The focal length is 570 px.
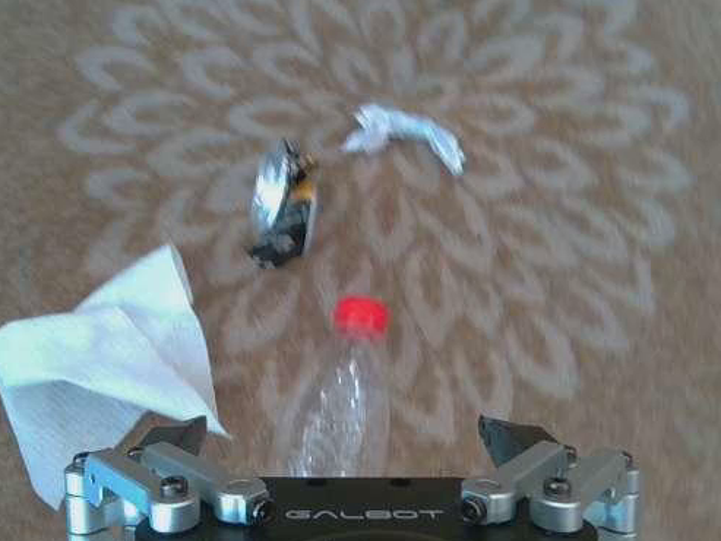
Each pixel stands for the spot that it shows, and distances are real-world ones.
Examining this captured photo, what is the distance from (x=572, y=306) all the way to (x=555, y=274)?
2.4 cm

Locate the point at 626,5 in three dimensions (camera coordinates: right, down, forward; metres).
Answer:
(0.208, -0.209, 0.474)

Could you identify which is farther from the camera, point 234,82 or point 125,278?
point 234,82

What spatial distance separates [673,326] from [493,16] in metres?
0.264

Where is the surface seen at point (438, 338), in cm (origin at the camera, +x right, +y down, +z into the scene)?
(5.0, 4.5, 37.6)

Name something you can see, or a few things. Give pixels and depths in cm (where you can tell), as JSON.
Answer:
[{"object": "dark shiny scrap", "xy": [281, 201], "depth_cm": 33.2}, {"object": "small white scrap", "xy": [404, 130], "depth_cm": 41.1}, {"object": "clear bottle", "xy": [345, 395]}]

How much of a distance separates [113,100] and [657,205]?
1.294ft

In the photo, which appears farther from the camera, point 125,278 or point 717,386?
point 717,386

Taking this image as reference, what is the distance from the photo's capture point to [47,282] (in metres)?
0.356

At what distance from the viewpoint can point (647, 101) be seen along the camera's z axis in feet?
1.476

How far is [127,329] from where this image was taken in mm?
332

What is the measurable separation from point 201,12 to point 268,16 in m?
0.050

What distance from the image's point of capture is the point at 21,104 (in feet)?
1.280

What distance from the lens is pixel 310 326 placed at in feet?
1.209

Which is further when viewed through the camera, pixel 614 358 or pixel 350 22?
pixel 350 22

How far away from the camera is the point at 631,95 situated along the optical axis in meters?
0.450

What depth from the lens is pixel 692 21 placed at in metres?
0.477

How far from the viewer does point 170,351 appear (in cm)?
33.5
